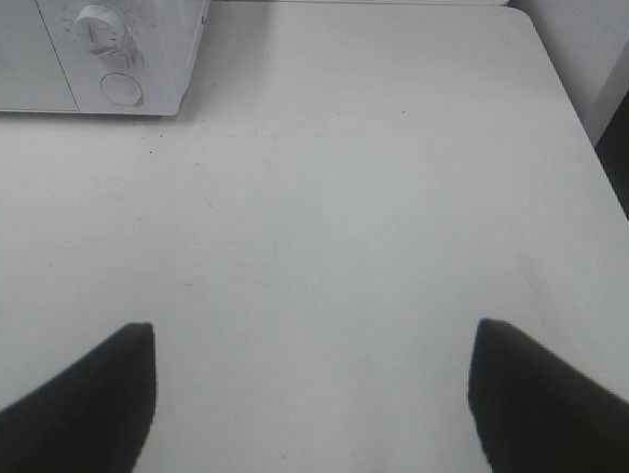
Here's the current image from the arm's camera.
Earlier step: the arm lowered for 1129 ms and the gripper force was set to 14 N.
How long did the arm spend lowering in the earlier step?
The arm spent 1129 ms lowering.
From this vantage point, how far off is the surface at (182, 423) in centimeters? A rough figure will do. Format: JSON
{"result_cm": 35}
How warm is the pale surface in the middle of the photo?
I can't tell how warm the surface is from a photo.
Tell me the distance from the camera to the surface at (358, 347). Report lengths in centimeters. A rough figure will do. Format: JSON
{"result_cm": 38}
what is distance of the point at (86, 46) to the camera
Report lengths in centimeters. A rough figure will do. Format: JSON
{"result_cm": 44}
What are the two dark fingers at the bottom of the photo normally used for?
They are normally used to grip and hold objects.
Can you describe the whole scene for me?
A large, pale grey surface fills most of the view and is mostly empty. At the top left is part of a light grey, boxy object with a round knob-like part and a circular shape below it. Two dark, blurry gripper fingers reach in from the bottom corners.
